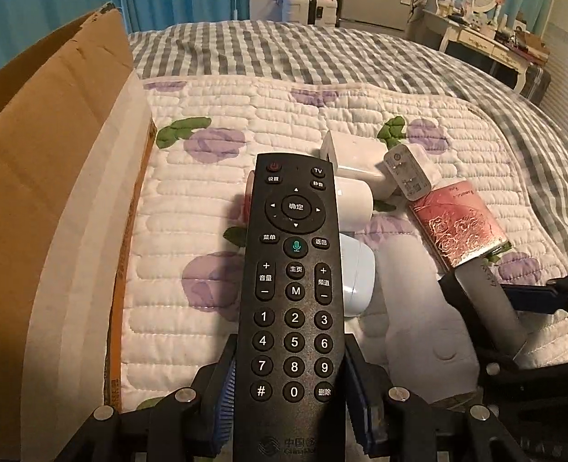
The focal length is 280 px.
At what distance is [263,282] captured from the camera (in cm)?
10.7

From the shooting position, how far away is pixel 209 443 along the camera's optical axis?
5.6 centimetres

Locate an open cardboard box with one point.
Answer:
(28, 213)

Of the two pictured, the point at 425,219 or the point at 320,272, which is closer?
the point at 320,272

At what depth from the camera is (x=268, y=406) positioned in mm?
83

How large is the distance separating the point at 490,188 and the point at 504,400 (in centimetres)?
19.3

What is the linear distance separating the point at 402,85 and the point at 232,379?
324 mm

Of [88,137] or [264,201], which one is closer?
[88,137]

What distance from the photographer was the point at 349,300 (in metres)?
0.14

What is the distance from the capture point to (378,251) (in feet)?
0.55

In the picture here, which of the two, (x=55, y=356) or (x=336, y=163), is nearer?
(x=55, y=356)

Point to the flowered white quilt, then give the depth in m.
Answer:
(209, 323), 0.129 m

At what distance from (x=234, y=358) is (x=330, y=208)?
0.258 feet

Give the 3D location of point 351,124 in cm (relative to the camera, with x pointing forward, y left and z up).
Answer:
(23.6, -5.9, 9.8)

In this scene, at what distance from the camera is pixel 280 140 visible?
0.704 ft

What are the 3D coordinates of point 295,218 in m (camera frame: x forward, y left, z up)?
(0.124, -0.005, 0.006)

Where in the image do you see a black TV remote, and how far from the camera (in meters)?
(294, 305), 0.104 meters

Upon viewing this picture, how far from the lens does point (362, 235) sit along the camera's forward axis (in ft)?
0.59

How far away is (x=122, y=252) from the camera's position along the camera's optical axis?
0.427ft

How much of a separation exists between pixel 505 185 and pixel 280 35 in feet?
1.09
